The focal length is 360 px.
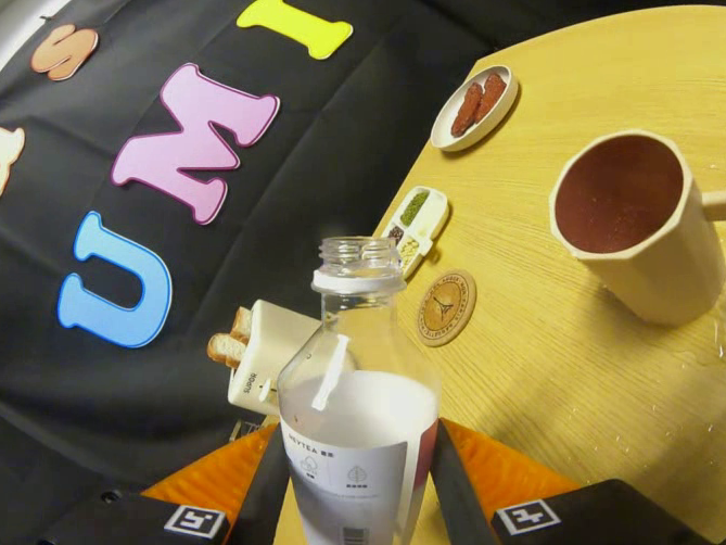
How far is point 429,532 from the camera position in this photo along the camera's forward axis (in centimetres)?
21.5

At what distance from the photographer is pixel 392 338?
0.120m

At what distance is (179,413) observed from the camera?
0.736 m

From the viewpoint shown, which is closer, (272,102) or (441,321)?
(441,321)

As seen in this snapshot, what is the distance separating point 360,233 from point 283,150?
27.4 centimetres

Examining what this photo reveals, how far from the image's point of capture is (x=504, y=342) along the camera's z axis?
27.5cm

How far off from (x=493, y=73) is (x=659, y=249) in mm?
597

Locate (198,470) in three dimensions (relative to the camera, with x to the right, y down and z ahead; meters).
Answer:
(-0.057, 0.077, 0.094)

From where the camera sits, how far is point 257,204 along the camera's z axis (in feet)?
2.372

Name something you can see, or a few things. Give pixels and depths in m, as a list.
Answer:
- round coaster [445,306]: 0.359 m
- bottle [361,418]: 0.105 m
- table [636,418]: 0.147 m
- cup [636,225]: 0.166 m

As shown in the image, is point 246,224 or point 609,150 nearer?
point 609,150

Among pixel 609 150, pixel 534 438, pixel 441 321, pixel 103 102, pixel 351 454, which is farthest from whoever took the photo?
pixel 103 102

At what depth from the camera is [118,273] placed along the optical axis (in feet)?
2.177

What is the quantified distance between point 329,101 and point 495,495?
0.839m

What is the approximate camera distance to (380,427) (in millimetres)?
104

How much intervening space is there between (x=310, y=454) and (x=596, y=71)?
1.775 ft

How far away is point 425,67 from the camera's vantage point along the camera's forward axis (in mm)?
768

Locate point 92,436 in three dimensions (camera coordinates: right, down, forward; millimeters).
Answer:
(-761, 520, 670)
